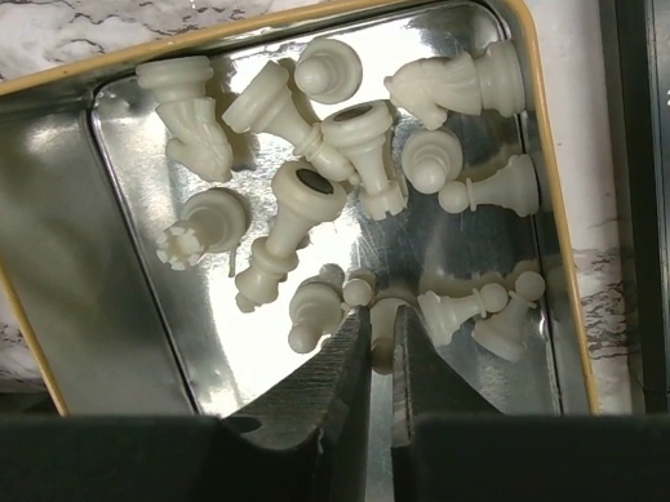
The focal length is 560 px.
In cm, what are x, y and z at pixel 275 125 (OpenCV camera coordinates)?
(-1.4, -3.1, 14.0)

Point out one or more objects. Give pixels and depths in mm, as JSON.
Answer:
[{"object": "yellow-rimmed tray", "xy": [247, 29], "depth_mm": 101}]

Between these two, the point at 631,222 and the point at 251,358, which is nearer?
the point at 631,222

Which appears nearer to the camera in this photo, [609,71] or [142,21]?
[609,71]

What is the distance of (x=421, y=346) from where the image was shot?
110 mm

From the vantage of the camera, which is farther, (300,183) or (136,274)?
(136,274)

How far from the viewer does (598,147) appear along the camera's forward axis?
141mm

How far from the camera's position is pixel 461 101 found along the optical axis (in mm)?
129

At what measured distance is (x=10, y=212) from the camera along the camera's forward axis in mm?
131

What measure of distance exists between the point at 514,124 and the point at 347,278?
0.064 meters

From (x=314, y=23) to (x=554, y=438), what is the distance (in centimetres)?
13.0

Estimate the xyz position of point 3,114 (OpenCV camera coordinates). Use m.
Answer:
(-0.070, -0.029, 0.129)

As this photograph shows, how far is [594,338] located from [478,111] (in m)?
0.080

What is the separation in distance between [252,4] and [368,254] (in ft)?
0.239

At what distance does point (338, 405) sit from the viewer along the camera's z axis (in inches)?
3.26

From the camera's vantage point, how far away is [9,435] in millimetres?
36

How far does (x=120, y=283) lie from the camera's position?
167 millimetres

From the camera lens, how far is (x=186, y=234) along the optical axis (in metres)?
0.142
